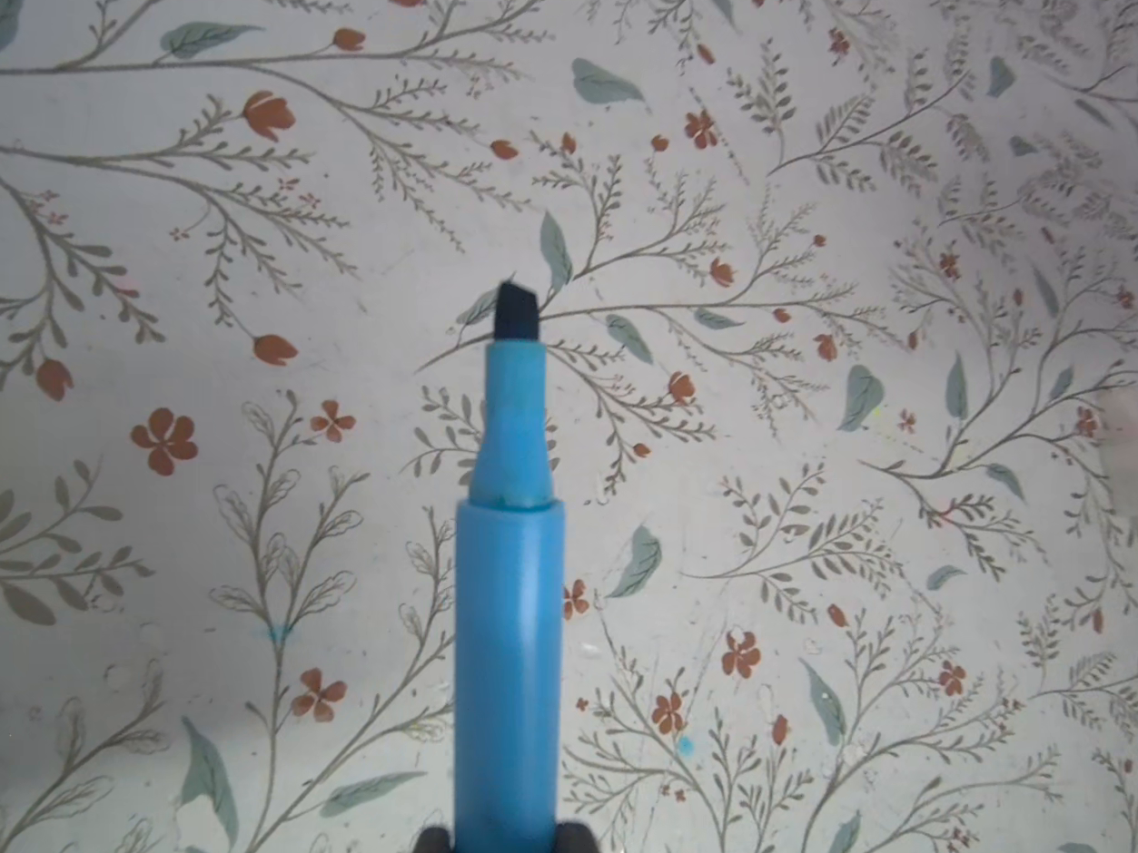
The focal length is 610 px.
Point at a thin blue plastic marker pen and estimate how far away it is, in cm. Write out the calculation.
Position in the image: (509, 514)
Edge pixels: (455, 671), (559, 672)
Size in pixels = √((559 - 455)² + (672 - 671)²) = 104 px
Physical size ≈ 1.4 cm
Depth = focal length · physical size / size in pixels = 610 · 1.4 / 104 = 8.2 cm
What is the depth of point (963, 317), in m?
0.29
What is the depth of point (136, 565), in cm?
16.4
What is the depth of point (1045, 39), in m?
0.36
